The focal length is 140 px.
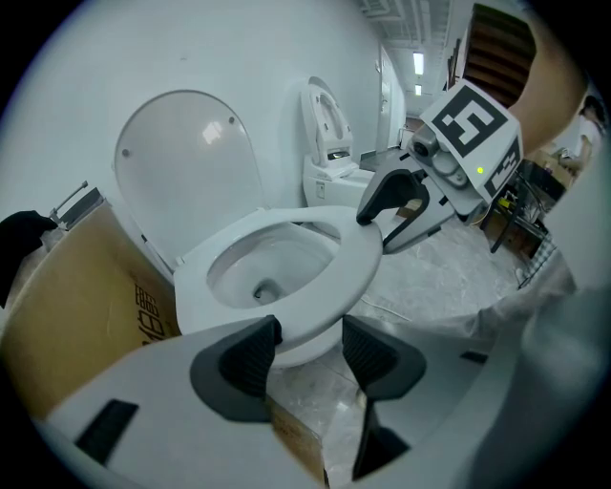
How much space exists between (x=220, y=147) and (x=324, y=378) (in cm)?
84.2

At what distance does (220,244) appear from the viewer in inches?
14.58

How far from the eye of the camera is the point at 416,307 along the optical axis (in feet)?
1.970

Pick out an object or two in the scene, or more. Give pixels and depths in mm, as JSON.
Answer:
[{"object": "lid", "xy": [186, 162], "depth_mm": 261}]

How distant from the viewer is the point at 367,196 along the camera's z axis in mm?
186

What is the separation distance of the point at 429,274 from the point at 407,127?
5228 millimetres

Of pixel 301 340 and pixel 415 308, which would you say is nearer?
pixel 301 340

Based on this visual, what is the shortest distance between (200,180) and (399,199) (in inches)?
17.16

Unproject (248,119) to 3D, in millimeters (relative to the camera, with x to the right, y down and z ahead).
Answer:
(-261, -576, 514)

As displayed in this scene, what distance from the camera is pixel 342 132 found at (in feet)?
2.555

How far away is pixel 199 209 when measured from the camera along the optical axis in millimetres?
326

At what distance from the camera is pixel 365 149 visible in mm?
1754

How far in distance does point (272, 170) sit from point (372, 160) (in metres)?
1.959

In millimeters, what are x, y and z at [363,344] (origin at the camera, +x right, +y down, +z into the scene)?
(31, 54, 66)

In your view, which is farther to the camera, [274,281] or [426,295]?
[426,295]

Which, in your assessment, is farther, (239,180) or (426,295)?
(426,295)

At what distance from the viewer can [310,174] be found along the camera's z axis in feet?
2.735

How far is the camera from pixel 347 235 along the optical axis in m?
0.167
